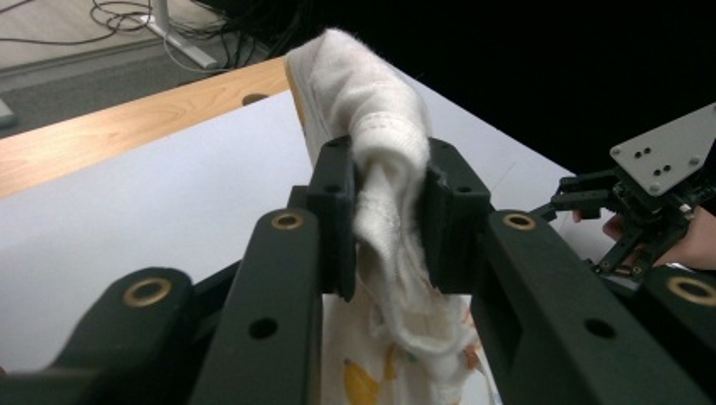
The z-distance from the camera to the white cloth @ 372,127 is 101 mm.
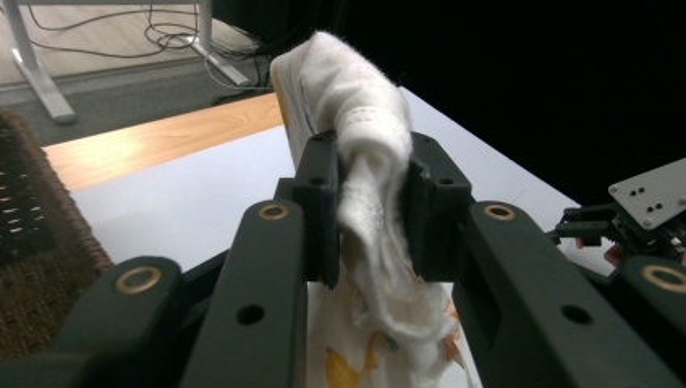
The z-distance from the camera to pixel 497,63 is 1079 mm.
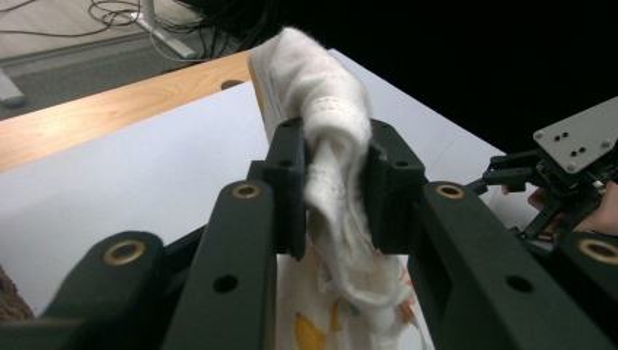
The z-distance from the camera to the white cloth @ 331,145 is 98 mm.
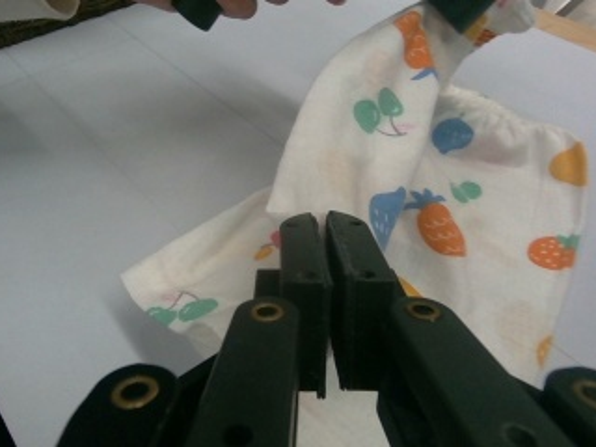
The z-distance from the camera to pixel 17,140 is 260 mm.
